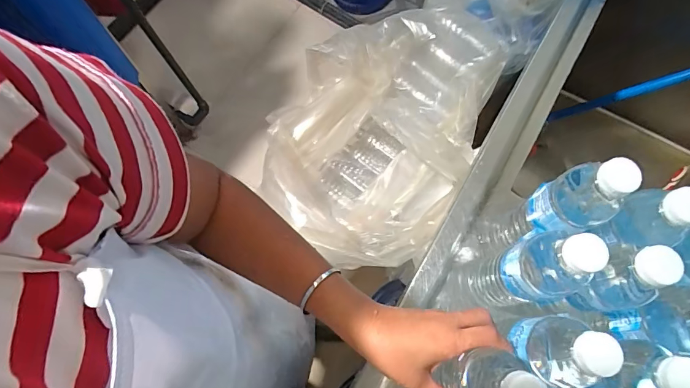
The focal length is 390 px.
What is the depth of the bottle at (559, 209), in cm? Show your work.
Edge pixels: (477, 232), (641, 184)
Actual span ≈ 18.5 cm
Span in pixels = √((641 - 477)² + (232 - 184)²) = 171 px
Depth = focal length · actual span / span in pixels = 390 · 18.5 / 171 = 42.2 cm
